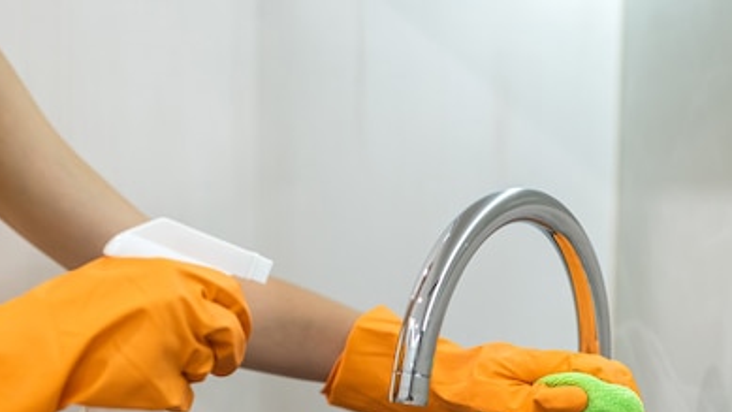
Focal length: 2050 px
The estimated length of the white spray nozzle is 9.0cm.
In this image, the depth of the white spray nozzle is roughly 115.2cm.
